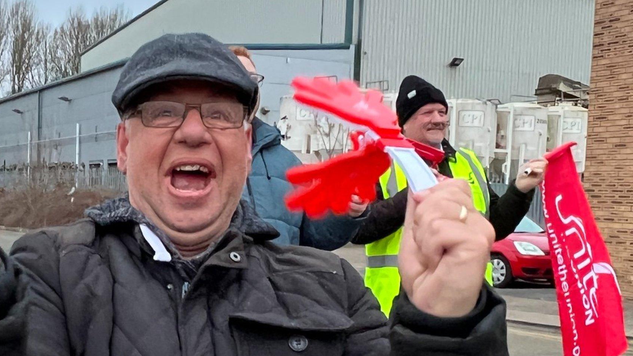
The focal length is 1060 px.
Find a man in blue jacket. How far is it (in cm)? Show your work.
Location: (277, 188)
Endpoints: (230, 47), (323, 249)
Apparent size = sqrt((323 - 230)**2 + (249 - 47)**2) = 222 px
Actual size ~ 67.9 cm
Distance = focal length * actual size / apparent size = 1060 * 67.9 / 222 = 324.2 cm
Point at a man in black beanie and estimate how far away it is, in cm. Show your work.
Location: (455, 165)
Endpoints: (375, 295), (446, 101)
Apparent size = sqrt((446 - 375)**2 + (295 - 101)**2) = 207 px
Actual size ~ 70.2 cm
Distance = focal length * actual size / apparent size = 1060 * 70.2 / 207 = 359.5 cm
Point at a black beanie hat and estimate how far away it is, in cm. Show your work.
Location: (416, 97)
Endpoints: (396, 108), (435, 88)
Apparent size = sqrt((435 - 396)**2 + (108 - 88)**2) = 44 px
Actual size ~ 15.2 cm
Distance = focal length * actual size / apparent size = 1060 * 15.2 / 44 = 366.2 cm
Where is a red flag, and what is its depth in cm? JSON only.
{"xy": [581, 276], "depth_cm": 338.5}
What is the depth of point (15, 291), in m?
2.045
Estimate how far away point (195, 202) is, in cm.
236.1
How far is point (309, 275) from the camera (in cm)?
238.8
